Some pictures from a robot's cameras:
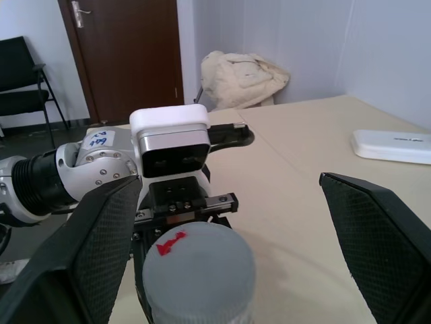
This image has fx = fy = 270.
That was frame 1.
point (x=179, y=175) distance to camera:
190 mm
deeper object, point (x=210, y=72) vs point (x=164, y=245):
Point (x=210, y=72)
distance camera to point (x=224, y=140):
187 mm
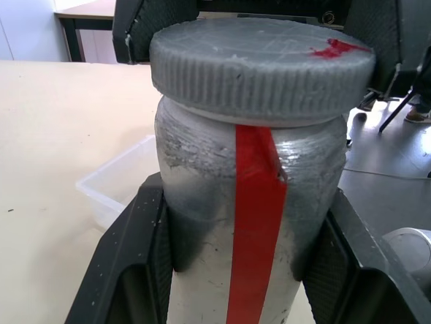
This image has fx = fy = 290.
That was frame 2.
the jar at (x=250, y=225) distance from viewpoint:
62 mm
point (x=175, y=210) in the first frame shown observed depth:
176 mm
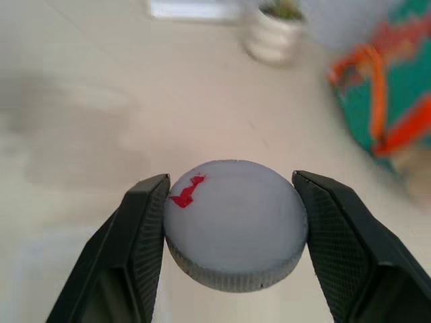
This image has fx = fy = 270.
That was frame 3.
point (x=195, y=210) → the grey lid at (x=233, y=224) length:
14 mm
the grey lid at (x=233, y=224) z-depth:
82 mm
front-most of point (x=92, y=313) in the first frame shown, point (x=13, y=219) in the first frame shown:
Point (x=92, y=313) in the first frame shown
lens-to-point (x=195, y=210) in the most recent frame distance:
87 mm
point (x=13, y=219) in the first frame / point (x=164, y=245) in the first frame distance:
210 mm
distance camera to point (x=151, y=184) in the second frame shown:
79 mm
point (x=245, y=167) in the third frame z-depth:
101 mm
